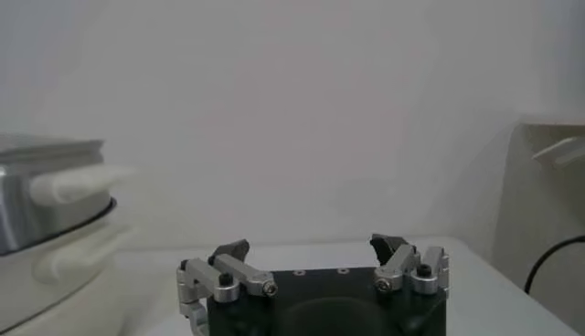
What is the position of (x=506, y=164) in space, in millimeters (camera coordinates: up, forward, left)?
(14, 482, -342)

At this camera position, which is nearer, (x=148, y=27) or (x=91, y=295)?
(x=91, y=295)

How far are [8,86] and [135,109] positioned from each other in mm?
238

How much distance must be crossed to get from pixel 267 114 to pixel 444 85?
0.282 meters

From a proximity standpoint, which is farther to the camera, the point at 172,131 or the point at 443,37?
the point at 172,131

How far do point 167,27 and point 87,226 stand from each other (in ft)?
1.181

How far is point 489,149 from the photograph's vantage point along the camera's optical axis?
18.88 inches

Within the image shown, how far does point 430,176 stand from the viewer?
0.498 meters

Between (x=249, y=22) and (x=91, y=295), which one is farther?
(x=249, y=22)

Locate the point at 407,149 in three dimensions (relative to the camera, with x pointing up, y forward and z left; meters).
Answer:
(0.040, 0.491, -0.183)

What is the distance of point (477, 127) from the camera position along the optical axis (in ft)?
1.553

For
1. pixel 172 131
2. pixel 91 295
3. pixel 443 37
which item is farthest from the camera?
pixel 172 131

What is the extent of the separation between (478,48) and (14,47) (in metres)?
0.767

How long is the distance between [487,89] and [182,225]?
56.5 cm

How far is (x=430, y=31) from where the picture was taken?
447 mm

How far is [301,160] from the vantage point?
0.511 meters

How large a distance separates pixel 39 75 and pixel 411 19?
62.8cm

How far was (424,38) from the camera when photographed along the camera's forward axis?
1.478 ft

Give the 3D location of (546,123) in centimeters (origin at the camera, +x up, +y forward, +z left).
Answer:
(7.2, 42.8, -36.1)

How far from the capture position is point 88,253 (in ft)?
0.779

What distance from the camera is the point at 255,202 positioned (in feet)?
1.759

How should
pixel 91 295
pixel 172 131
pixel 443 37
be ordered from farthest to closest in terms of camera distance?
pixel 172 131 → pixel 443 37 → pixel 91 295

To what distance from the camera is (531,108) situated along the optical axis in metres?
0.459
